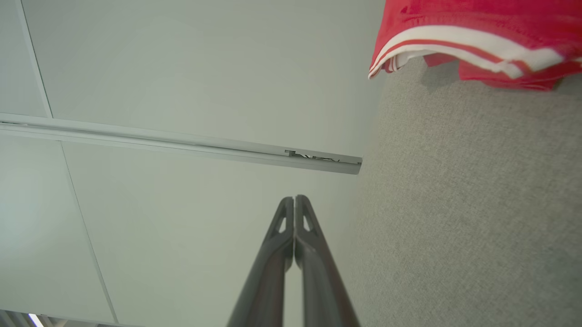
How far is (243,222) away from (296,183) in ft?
0.862

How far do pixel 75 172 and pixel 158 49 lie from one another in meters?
0.551

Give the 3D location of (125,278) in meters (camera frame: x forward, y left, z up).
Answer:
(0.991, 0.737, -0.438)

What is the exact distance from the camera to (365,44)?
61.2 centimetres

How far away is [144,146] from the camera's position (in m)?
0.745

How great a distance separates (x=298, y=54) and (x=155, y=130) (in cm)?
50.5

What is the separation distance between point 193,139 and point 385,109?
601 millimetres

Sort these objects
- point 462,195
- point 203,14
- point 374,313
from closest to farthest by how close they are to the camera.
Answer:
1. point 462,195
2. point 374,313
3. point 203,14

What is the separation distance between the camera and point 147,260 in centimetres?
95.3

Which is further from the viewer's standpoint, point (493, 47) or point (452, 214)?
point (452, 214)

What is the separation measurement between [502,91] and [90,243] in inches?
50.42

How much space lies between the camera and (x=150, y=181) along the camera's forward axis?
0.799m

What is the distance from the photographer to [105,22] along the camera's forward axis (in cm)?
59.0

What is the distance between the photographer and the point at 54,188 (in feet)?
2.642

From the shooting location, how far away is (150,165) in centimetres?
77.4

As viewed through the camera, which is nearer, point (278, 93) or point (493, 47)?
point (493, 47)

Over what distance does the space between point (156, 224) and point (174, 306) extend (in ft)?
1.585

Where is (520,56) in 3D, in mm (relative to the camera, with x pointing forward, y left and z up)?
(103, -114, 62)

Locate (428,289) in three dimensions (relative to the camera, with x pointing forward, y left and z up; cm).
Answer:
(19.3, -12.3, -9.5)

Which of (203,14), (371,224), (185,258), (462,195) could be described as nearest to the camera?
(462,195)

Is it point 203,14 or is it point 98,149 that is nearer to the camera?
point 203,14

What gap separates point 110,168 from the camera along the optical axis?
779 millimetres

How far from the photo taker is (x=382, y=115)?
35.8 cm
